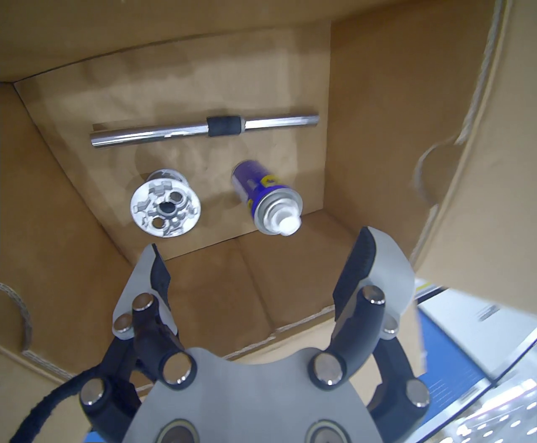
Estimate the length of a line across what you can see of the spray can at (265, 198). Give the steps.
Physical span ≈ 3.9 cm
Edges: (248, 208), (287, 186)
Apparent span = √((287 - 248)² + (208 - 186)²) = 45 px
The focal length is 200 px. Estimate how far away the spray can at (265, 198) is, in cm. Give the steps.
Distance = focal length · physical span / apparent span = 200 · 3.9 / 45 = 17.3 cm
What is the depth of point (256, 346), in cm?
18.0
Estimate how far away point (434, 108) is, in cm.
13.0
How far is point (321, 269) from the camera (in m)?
0.23
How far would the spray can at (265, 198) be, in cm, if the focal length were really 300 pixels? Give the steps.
Distance = focal length · physical span / apparent span = 300 · 3.9 / 45 = 26.0 cm
